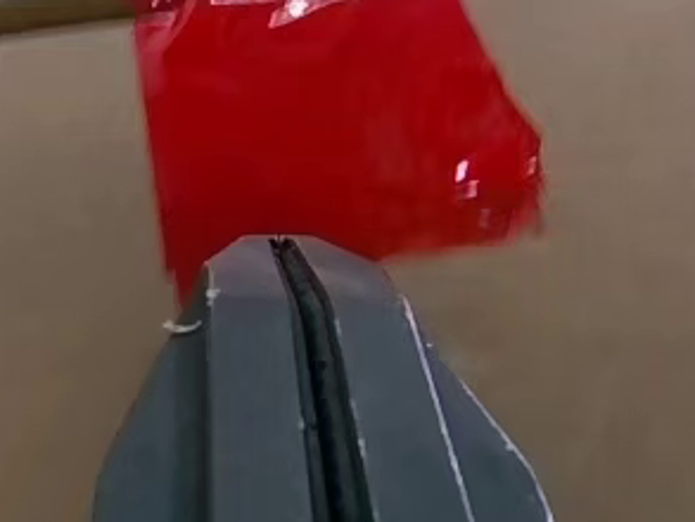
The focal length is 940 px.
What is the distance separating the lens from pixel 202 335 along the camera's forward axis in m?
0.071

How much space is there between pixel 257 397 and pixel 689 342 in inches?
2.39

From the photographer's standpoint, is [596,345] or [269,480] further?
[596,345]

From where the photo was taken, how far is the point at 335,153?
112 millimetres

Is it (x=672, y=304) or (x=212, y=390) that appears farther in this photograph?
(x=672, y=304)

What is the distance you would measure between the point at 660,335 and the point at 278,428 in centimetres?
5.9

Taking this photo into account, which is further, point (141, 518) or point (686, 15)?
point (686, 15)

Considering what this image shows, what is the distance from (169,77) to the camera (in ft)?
0.377

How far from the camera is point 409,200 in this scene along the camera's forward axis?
111mm

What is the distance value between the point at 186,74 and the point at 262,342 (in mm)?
56

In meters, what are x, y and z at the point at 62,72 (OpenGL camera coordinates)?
(-0.036, 0.024, -0.113)

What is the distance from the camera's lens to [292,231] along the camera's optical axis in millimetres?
107

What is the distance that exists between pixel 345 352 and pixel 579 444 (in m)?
0.041

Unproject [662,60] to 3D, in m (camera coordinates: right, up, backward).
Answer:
(0.040, 0.026, -0.126)

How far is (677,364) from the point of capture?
4.19 inches

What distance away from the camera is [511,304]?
4.24 inches

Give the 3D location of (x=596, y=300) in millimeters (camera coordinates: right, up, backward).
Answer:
(27, -4, -109)

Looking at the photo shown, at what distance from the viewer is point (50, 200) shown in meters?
0.104

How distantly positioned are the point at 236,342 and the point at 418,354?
0.014 meters

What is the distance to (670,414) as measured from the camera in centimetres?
10.3
